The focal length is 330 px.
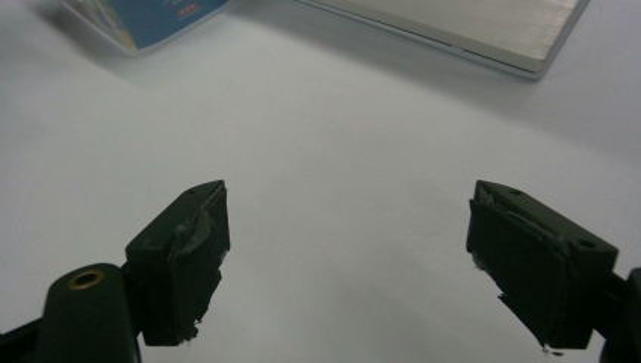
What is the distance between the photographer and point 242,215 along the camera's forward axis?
0.618 feet

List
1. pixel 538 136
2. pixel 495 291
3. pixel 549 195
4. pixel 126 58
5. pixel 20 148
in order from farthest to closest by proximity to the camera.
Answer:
pixel 126 58 → pixel 20 148 → pixel 538 136 → pixel 549 195 → pixel 495 291

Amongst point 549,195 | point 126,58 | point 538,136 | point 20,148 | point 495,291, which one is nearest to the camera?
point 495,291

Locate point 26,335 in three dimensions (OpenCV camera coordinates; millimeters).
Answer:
(-51, 27, 57)

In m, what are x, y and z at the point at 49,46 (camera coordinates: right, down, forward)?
(-0.245, -0.122, 0.295)

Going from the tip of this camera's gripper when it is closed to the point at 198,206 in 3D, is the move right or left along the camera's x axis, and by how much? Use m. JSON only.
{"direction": "left", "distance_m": 0.038}

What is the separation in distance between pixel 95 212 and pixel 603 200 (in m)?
0.288

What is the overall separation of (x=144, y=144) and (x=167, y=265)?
18.8 centimetres

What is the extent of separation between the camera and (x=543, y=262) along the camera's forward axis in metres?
0.069

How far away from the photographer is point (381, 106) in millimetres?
224

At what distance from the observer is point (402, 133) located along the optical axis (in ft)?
0.689

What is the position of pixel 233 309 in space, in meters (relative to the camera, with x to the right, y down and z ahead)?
(-0.042, 0.063, 0.161)

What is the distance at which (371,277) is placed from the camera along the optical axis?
0.537 ft

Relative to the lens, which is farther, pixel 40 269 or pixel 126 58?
pixel 126 58

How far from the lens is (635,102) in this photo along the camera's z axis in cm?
20.8

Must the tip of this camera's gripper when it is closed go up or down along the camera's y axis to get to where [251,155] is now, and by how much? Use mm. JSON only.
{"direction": "up", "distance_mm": 23}

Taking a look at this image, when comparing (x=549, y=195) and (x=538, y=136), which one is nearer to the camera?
(x=549, y=195)

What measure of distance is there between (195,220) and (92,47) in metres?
0.303

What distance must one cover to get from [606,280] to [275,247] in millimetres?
139

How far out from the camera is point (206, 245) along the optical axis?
7.8 cm

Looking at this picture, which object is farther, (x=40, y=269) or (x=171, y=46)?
(x=171, y=46)

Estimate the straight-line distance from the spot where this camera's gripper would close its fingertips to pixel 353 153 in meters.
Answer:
0.096

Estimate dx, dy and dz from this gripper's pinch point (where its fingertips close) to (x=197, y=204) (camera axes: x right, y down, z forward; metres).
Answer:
(-0.039, -0.001, -0.032)

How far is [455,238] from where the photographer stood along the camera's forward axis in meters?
0.171

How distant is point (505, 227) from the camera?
0.079 meters

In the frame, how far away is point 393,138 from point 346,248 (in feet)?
0.260
